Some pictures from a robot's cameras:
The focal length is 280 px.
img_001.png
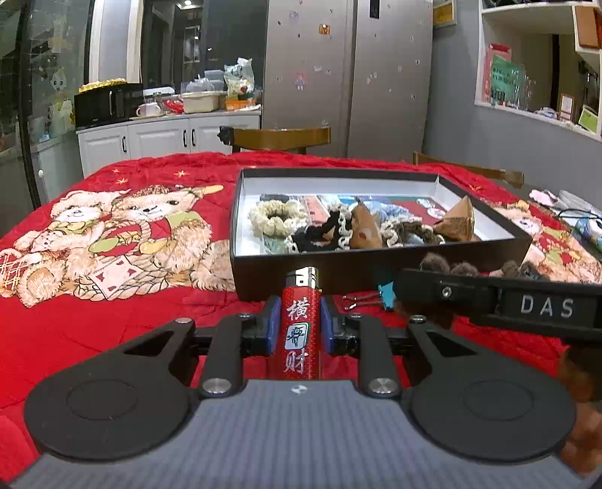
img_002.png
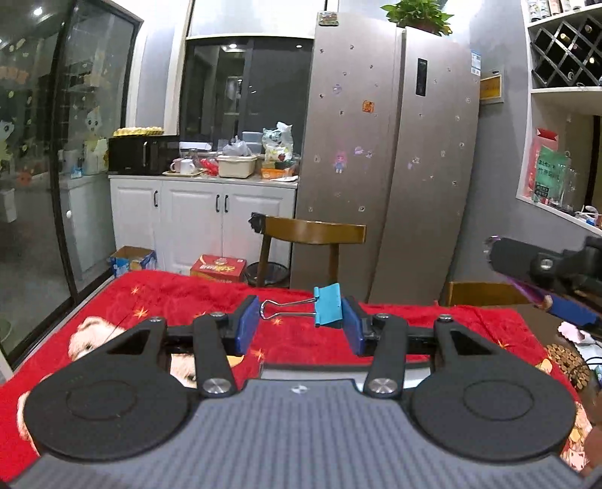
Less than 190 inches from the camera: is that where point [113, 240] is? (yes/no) Yes.
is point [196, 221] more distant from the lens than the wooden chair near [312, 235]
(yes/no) Yes.
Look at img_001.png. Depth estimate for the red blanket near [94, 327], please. Approx. 6.3 inches.
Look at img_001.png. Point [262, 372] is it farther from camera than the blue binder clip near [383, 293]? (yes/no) No.
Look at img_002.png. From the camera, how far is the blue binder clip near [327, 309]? Approx. 6.1 inches.
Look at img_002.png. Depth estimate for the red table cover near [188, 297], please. Approx. 20.8 inches.
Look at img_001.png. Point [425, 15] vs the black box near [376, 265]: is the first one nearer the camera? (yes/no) No.
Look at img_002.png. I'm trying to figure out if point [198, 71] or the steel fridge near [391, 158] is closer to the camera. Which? The steel fridge near [391, 158].
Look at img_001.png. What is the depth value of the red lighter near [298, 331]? Approx. 4.9 inches.
